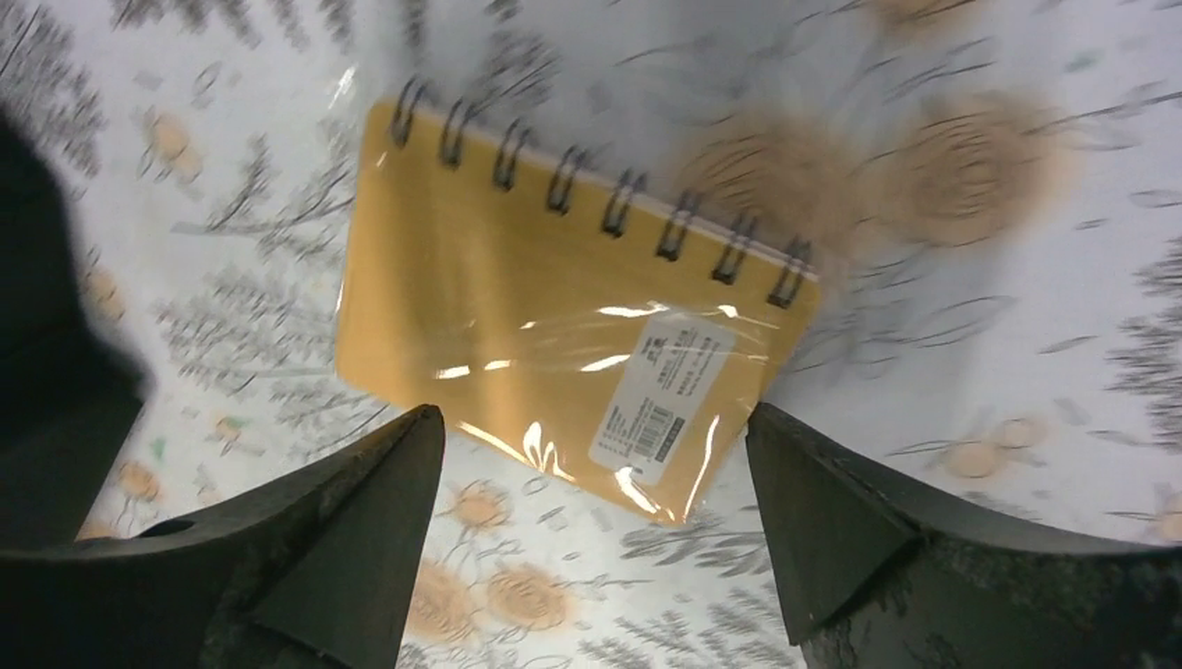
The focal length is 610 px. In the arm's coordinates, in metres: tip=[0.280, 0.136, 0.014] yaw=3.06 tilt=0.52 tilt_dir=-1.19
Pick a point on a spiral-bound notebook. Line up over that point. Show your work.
Spiral-bound notebook: at (559, 310)
Spot straight below the gripper: (593, 415)
Gap right in the image: about -0.008 m
Gap up in the image: about 0.026 m
Image right, in the arm's axes = (cos(yaw), sin(yaw)) = (cos(3.06), sin(3.06)) = (-0.997, 0.082)
Image up, in the arm's axes = (-sin(yaw), cos(yaw)) = (-0.082, -0.997)
Move = gap right * image right + gap up * image up = -0.008 * (-0.997, 0.082) + 0.026 * (-0.082, -0.997) = (0.006, -0.027) m
Goal = tip + move = (0.280, 0.136) + (0.006, -0.027) = (0.286, 0.109) m
Distance to move = sqrt(0.006^2 + (-0.027)^2) = 0.028 m
Lined up before moving (within 0.02 m)? 0.028 >= 0.02, so no
